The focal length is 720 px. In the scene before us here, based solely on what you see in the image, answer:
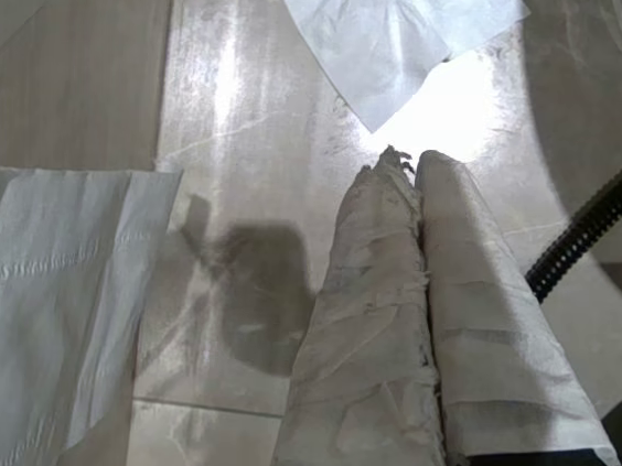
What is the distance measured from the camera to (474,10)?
0.573m

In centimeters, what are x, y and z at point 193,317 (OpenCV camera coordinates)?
(-9.6, 7.1, 60.0)

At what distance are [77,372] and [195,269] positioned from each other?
372mm

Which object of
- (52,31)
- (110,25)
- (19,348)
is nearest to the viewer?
(19,348)

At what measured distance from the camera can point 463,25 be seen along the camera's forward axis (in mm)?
573

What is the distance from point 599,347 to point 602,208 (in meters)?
0.115

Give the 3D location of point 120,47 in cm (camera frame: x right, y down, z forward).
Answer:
(-12.8, -12.6, 48.8)

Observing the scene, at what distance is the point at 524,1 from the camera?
1.882 ft

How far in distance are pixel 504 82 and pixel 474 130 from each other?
0.154ft

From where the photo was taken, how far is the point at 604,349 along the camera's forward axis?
0.581 meters

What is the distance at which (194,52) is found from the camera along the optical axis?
1.931 feet

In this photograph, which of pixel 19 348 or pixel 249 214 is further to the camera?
pixel 249 214

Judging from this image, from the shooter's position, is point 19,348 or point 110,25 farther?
point 110,25

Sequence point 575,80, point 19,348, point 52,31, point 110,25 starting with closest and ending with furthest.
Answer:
point 19,348, point 52,31, point 110,25, point 575,80

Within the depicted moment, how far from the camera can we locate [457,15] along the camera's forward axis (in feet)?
1.878

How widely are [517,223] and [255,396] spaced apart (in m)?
0.262

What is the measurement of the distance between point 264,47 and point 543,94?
233mm

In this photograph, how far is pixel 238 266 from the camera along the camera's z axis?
59.6 cm

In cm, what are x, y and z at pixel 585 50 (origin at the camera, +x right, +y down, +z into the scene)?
(22.7, -15.1, 57.3)

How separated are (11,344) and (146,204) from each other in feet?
0.312

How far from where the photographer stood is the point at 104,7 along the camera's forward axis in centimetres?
45.5

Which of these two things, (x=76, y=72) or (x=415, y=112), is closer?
(x=76, y=72)

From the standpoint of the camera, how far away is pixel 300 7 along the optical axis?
577 mm
